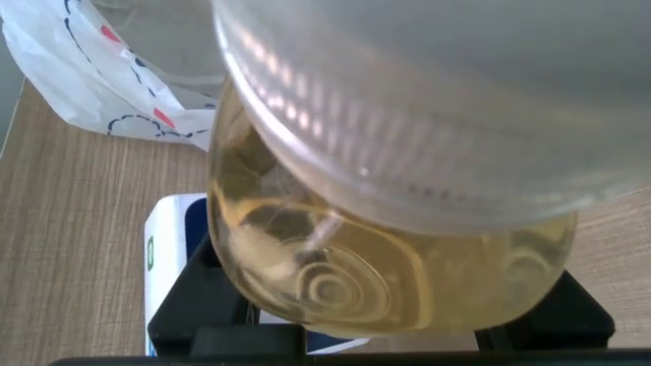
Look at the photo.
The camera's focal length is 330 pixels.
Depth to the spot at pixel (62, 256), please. 181mm.
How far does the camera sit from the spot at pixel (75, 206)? 194mm.
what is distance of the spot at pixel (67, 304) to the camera 174mm.
